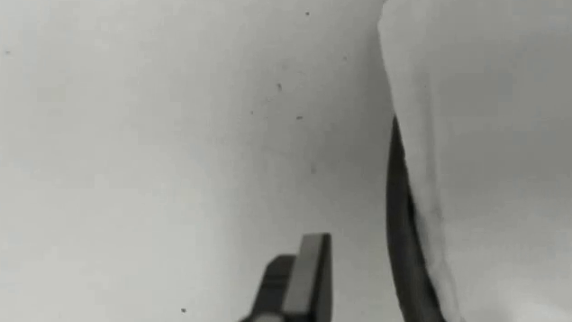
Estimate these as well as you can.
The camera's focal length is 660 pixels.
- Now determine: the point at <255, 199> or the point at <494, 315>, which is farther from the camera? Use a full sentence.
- Of the point at <255, 199> and the point at <494, 315>, the more remote from the camera is the point at <255, 199>.
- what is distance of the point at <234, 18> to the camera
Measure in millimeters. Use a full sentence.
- The camera is separated from the point at <234, 18> by 269 millimetres.
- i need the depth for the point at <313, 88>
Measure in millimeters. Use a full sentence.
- The z-distance from the camera to the point at <313, 88> is 274 millimetres.
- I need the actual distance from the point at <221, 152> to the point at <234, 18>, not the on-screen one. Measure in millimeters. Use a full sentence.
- Between the point at <221, 152> and the point at <234, 18>, the distance is 56 millimetres.
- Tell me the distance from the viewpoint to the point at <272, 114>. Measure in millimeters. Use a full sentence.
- Relative to the camera, the point at <272, 114> sits at a depth of 279 millimetres.
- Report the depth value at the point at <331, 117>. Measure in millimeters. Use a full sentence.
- The camera sees the point at <331, 117> at a depth of 277 millimetres.
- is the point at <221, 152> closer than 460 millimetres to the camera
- Yes
